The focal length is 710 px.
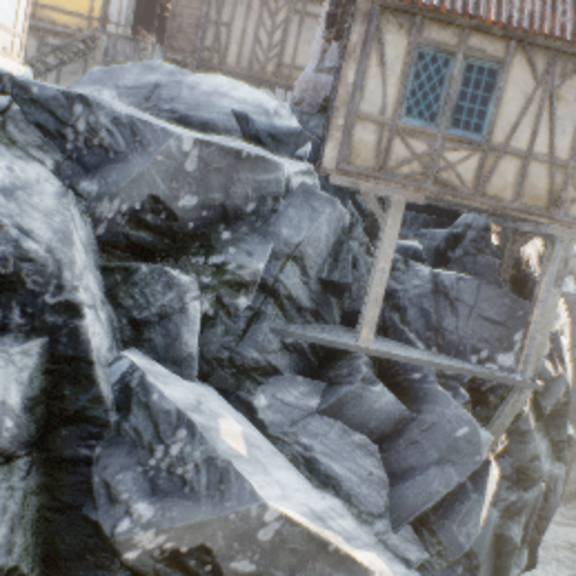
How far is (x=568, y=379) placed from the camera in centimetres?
1756

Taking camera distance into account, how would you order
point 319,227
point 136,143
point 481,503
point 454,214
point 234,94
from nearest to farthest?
point 136,143
point 481,503
point 319,227
point 234,94
point 454,214

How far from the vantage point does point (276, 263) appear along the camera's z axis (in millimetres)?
13276

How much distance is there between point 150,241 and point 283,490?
4.64 metres

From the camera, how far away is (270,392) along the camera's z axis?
523 inches

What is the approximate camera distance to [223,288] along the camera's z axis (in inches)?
497

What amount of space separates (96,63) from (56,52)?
4.14 feet

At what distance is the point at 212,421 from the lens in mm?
10377

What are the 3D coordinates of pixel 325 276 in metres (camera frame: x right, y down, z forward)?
(0.78, -0.20, 14.19)

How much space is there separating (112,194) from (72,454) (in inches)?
155

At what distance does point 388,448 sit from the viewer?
526 inches

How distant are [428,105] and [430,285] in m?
4.20

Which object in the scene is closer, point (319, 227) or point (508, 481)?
point (319, 227)

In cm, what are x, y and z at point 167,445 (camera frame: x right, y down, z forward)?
(-164, 220, 989)

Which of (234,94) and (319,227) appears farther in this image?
(234,94)

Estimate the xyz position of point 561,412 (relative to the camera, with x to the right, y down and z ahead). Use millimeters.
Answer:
(7089, 3233, 17904)

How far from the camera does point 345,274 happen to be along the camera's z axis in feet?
47.3

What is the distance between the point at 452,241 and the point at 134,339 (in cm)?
908

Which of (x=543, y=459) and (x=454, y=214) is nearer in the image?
(x=543, y=459)

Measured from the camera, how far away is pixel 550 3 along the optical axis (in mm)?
12599

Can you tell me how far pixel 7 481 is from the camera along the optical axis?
8.65m

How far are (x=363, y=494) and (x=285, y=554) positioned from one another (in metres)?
2.56

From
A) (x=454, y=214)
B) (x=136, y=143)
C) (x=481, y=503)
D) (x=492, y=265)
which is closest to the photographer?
(x=136, y=143)
